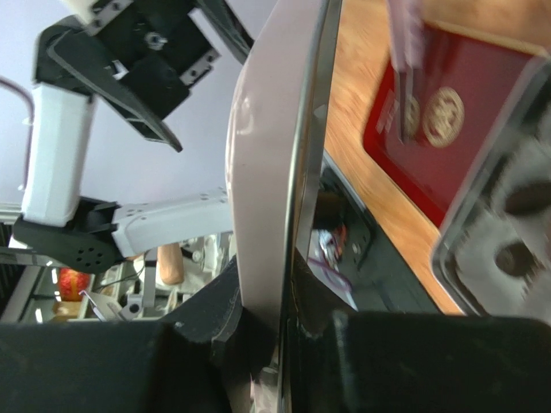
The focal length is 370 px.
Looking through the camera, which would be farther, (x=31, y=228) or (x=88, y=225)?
(x=88, y=225)

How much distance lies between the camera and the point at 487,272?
297mm

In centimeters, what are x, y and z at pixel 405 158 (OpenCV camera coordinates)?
(15.5, -5.7, 44.5)

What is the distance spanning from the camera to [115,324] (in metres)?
0.033

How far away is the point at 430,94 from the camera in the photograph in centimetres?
41.1

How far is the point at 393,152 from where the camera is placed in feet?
1.544

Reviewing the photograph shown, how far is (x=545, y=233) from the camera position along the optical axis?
257mm

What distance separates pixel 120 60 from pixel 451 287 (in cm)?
33.2

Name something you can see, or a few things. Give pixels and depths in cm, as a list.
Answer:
- lid [271,163]: 7.3 cm
- tin [457,258]: 30.9 cm

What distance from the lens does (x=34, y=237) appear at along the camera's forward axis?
1.451 ft

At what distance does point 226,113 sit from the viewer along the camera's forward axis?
0.780 meters

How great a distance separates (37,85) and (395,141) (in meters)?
0.403

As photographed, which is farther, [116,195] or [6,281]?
[6,281]

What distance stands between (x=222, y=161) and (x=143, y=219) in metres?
0.373

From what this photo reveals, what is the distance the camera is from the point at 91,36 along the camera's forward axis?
0.917 ft

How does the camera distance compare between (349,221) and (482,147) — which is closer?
(482,147)

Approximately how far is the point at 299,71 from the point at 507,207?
27.0 cm

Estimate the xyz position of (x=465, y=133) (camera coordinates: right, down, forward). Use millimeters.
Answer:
(182, -71, 358)
